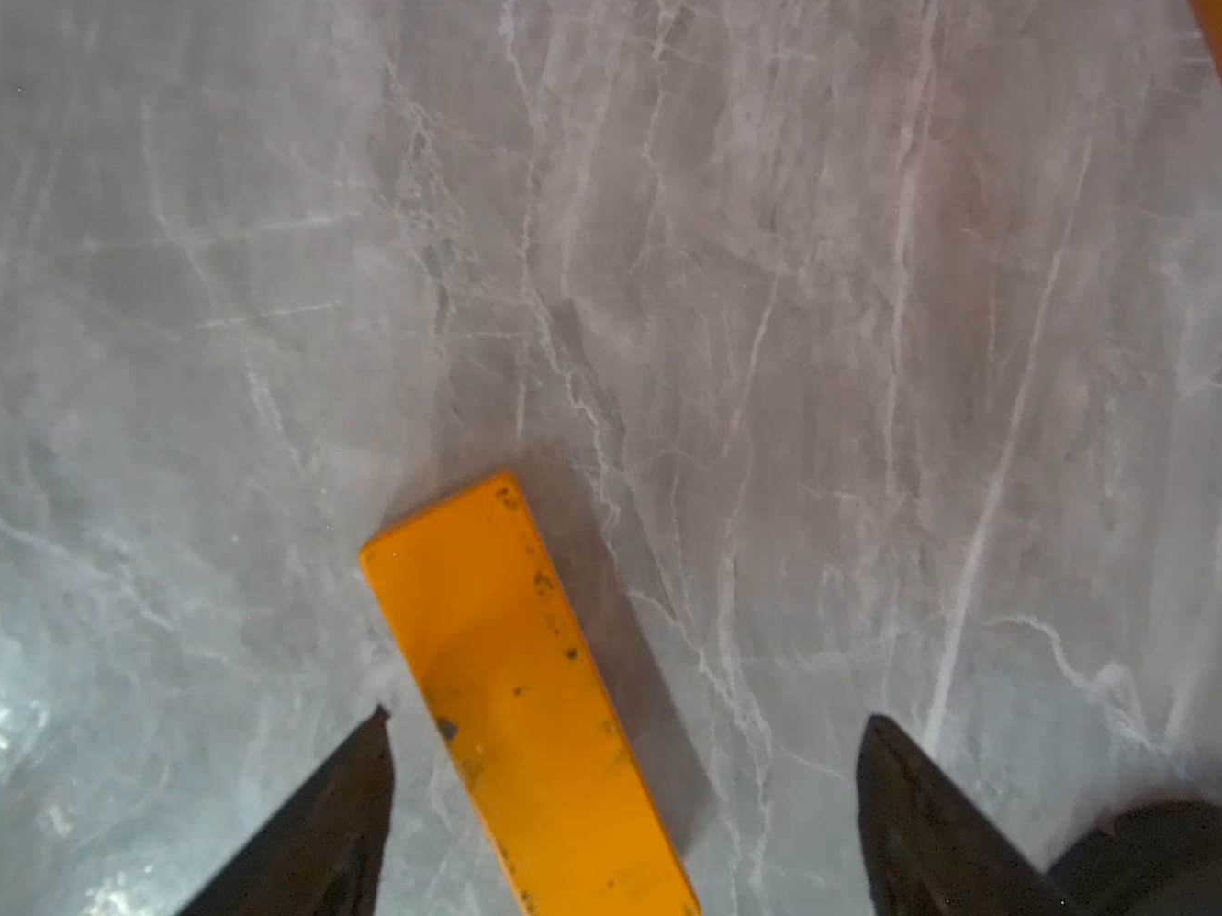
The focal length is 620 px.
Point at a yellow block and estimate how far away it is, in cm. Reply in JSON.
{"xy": [457, 571], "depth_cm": 10.7}
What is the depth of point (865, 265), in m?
0.138
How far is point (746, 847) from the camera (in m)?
0.133
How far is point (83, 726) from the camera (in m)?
0.106
